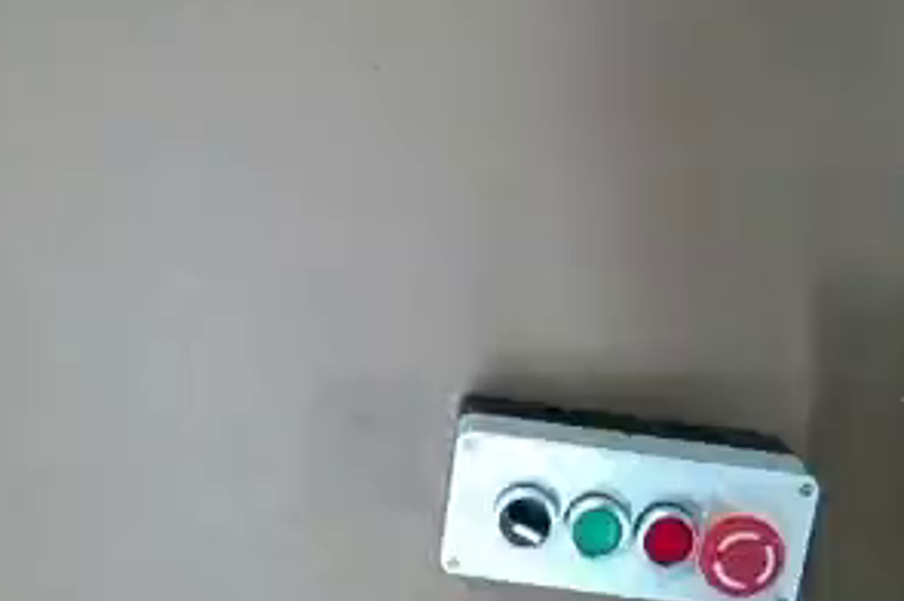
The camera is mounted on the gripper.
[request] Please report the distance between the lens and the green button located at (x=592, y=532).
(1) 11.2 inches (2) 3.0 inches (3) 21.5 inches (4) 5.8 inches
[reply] 3
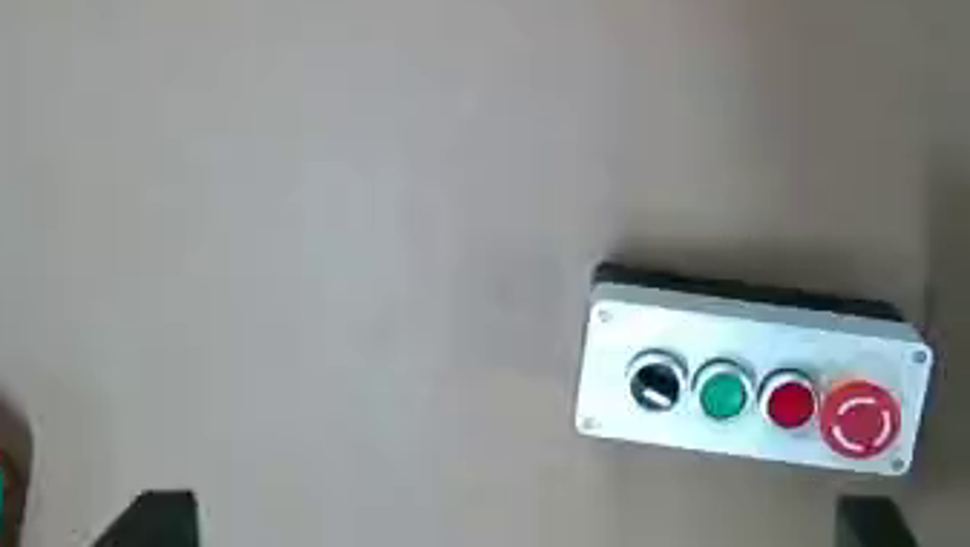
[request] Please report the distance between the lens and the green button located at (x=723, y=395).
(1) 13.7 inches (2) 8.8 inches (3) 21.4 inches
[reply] 3
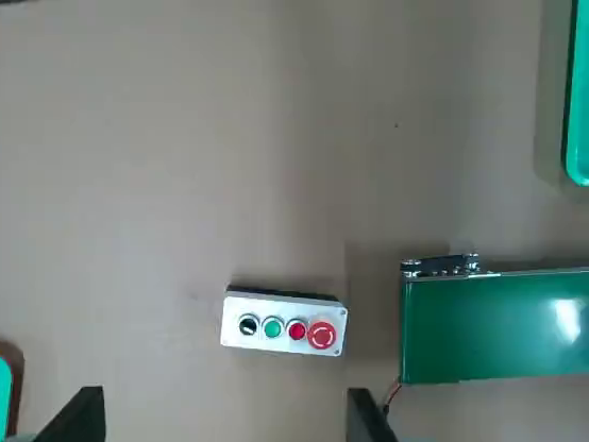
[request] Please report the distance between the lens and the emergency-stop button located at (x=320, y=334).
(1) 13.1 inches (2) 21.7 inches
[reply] 2
